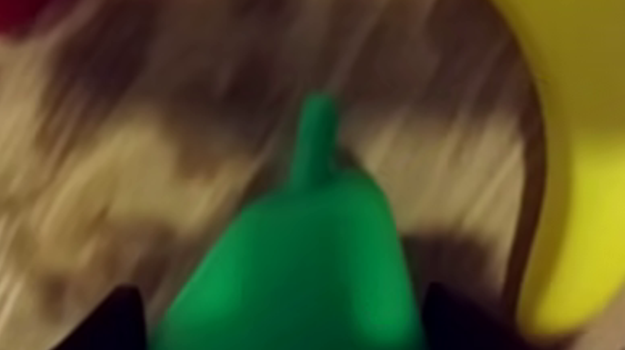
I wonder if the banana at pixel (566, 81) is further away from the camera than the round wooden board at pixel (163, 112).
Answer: No.
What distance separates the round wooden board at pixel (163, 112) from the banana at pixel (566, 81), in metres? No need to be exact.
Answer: Close to 0.11 m.
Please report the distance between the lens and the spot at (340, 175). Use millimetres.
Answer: About 162 mm.
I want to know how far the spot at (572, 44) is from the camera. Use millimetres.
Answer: About 125 mm from the camera.
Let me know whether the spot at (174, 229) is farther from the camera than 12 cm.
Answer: Yes.
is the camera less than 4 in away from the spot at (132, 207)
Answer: No.
